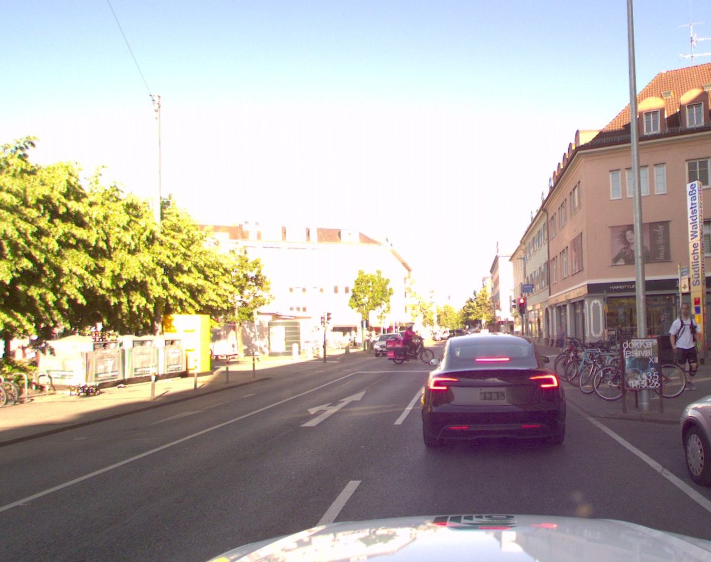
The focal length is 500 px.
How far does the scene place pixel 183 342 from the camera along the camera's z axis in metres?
21.3

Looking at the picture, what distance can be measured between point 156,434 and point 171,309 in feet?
45.6

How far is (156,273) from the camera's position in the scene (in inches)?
805

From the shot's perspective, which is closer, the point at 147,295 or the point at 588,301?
the point at 147,295

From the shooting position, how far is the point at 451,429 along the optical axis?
5591 millimetres

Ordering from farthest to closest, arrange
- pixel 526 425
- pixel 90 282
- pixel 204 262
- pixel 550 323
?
pixel 550 323
pixel 204 262
pixel 90 282
pixel 526 425

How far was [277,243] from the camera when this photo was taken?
84483 millimetres

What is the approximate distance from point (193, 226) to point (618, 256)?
20.8 meters

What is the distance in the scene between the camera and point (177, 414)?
37.8 feet

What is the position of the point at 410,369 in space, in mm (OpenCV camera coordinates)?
(2270, 3440, 19401)

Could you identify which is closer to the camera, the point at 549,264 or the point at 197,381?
the point at 197,381

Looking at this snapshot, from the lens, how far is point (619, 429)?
638 cm

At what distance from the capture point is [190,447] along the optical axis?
297 inches

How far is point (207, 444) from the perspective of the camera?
7645 millimetres

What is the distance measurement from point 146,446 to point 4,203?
34.1 feet

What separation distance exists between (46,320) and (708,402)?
1722 cm

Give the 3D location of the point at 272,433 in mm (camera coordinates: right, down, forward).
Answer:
(-1183, 2323, 7895)

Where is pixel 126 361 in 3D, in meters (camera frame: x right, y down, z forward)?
(-6.98, 2.59, 17.65)

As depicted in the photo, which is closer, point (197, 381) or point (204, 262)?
point (197, 381)

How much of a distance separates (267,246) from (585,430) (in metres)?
79.6

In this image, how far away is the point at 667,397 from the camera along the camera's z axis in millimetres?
8509

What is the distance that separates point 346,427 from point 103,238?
1298 cm

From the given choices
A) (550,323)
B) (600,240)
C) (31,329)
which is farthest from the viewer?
(550,323)
